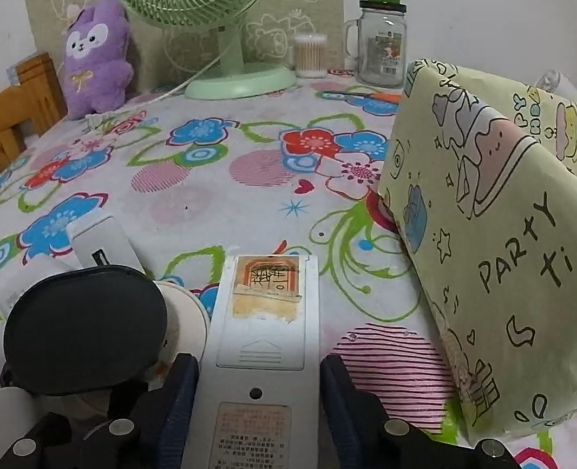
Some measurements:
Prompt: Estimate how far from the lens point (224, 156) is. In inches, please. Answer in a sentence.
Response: The range from the camera to point (224, 156) is 11 in.

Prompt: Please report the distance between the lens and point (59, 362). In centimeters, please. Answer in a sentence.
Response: Looking through the camera, point (59, 362) is about 10 cm away.

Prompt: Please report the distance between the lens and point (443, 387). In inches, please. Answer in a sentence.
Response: Relative to the camera, point (443, 387) sits at a depth of 5 in.

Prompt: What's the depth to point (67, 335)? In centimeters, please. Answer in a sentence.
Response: Looking through the camera, point (67, 335) is about 11 cm away.

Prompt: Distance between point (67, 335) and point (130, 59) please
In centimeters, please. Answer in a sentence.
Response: Going straight from point (67, 335) to point (130, 59) covers 60 cm.

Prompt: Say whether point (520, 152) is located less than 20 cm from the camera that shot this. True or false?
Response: true

